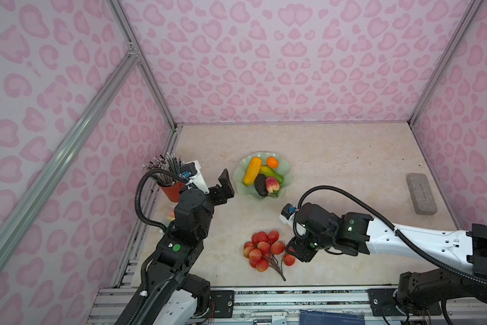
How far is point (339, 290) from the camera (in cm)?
78.1
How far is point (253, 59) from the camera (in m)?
1.014
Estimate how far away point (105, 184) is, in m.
0.823
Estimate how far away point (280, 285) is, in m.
0.785
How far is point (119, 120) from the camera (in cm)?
88.8
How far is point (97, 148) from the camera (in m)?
0.790
